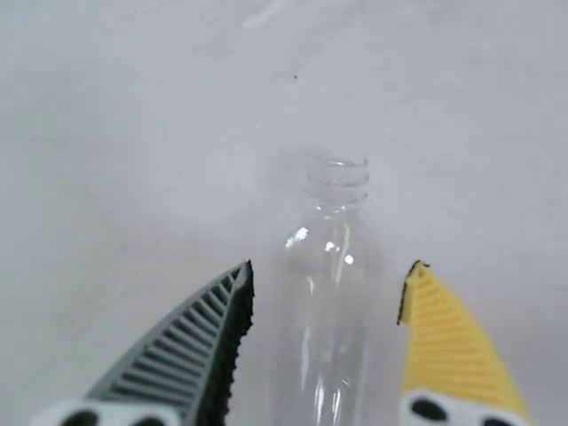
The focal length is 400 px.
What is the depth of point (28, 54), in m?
0.156
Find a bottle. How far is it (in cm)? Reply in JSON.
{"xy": [324, 288], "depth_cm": 17.2}
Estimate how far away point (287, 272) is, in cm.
17.2
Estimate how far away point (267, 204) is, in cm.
16.1
